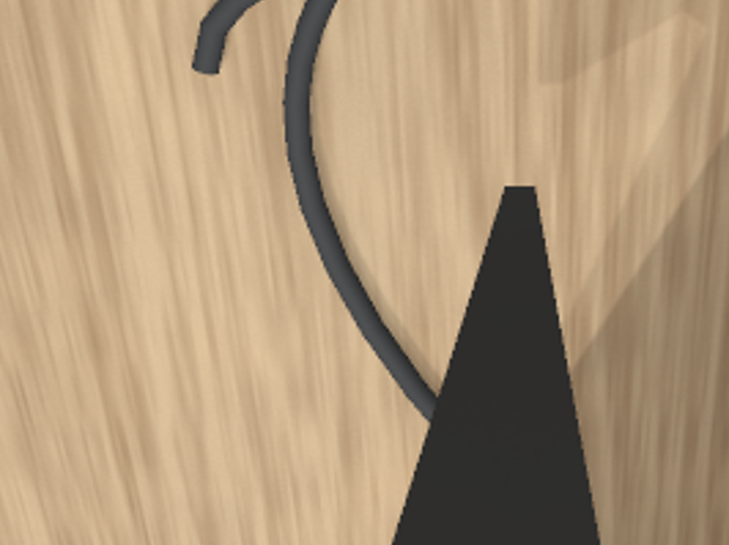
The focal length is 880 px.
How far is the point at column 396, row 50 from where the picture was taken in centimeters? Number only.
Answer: 19.5
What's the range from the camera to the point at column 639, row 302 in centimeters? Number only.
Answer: 22.3
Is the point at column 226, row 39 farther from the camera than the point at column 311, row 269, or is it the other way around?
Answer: point at column 311, row 269
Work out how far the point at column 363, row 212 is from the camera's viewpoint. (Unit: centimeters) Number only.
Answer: 21.8
